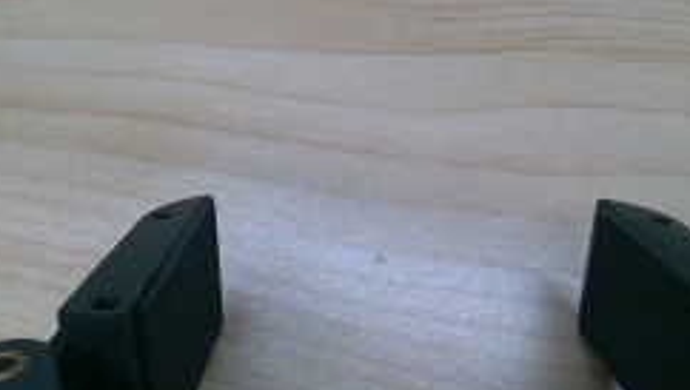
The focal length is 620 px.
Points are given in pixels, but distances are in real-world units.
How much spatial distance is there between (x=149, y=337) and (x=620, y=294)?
5.8 centimetres

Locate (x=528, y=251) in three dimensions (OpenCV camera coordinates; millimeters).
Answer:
(33, 10, 109)

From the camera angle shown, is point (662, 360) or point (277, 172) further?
point (277, 172)

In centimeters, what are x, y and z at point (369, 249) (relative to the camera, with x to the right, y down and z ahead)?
(0.4, 1.0, 11.0)

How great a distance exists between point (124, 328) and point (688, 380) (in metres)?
0.060

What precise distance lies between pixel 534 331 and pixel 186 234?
0.059 meters

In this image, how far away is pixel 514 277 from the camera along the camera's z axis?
0.350ft

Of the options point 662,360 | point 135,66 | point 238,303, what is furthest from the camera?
point 135,66

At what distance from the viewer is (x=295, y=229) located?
0.367 ft

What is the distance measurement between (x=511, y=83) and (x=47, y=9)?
105 mm

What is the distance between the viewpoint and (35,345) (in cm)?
6.5

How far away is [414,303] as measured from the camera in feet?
0.342

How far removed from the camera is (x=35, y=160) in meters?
0.121

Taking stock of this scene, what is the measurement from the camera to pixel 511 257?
0.357ft

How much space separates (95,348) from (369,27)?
9.7cm

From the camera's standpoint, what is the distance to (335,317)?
10.3cm

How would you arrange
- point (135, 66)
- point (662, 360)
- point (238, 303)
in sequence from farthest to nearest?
point (135, 66)
point (238, 303)
point (662, 360)

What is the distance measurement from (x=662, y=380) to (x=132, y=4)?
12.9cm

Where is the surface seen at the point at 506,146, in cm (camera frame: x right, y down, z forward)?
(3.2, -0.9, 12.1)

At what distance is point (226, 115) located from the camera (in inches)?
4.97

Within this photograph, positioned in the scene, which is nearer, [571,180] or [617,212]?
[617,212]

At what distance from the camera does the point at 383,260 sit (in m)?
0.109

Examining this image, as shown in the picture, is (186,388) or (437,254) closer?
(186,388)
